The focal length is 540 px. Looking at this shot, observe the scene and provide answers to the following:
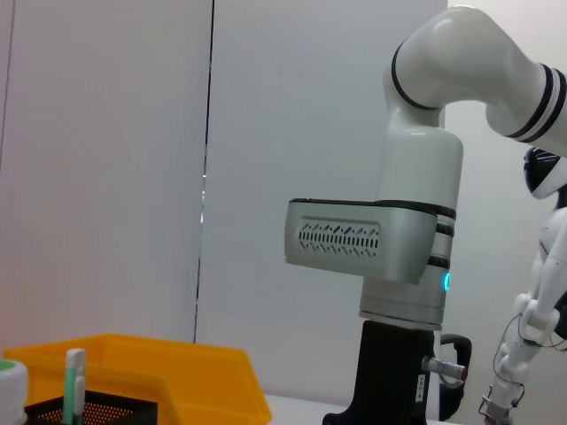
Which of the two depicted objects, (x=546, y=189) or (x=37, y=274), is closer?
(x=37, y=274)

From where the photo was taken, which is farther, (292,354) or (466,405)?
(466,405)

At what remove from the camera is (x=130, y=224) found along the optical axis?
75.2 centimetres

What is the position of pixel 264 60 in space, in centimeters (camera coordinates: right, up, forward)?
(-2.2, 25.8, 90.5)

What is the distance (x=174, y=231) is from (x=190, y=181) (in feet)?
0.30

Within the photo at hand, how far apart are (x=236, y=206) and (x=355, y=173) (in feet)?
0.68

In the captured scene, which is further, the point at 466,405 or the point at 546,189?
the point at 466,405

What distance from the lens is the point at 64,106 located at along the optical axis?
2.102ft

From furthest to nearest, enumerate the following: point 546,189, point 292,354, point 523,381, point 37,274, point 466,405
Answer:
point 466,405, point 546,189, point 523,381, point 292,354, point 37,274

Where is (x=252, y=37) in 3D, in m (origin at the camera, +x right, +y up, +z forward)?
(-0.042, 0.300, 0.916)

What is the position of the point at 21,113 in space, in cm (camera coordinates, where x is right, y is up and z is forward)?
(-27.5, 10.9, 58.6)

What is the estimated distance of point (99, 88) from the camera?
696 mm

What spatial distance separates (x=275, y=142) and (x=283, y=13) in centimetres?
21.6

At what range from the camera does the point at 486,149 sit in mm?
2417

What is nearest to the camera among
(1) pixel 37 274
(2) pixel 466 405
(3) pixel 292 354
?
(1) pixel 37 274

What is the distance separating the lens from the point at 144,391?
436mm

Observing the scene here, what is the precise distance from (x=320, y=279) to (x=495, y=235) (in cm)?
177.0

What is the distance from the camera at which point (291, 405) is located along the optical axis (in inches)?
31.26

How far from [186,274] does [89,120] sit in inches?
12.17

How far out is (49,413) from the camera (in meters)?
0.38

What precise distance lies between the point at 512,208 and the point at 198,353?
212.1 centimetres

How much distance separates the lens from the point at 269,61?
902 mm

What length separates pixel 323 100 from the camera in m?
0.86
